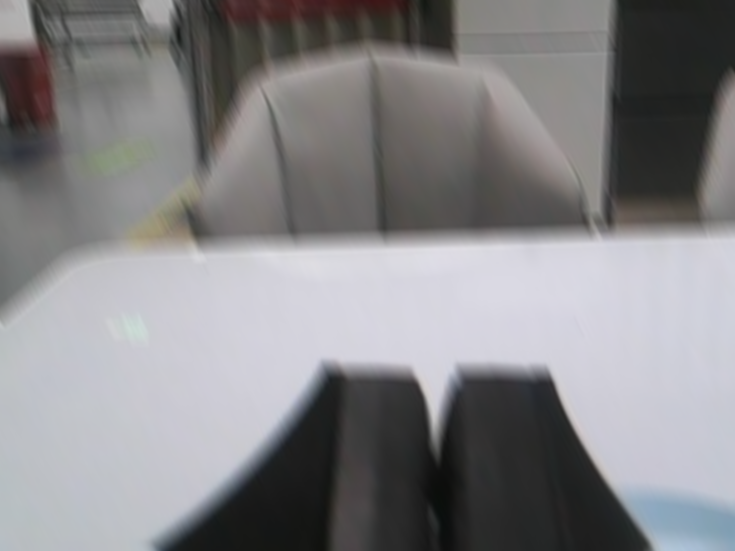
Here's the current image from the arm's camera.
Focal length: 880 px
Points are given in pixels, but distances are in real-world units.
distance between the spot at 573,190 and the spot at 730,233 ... 22 cm
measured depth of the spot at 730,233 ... 89 cm
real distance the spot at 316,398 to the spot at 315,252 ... 80 cm
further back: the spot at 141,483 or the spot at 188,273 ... the spot at 188,273
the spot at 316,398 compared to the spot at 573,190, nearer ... the spot at 316,398
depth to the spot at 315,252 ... 90 cm
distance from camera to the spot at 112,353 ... 68 cm
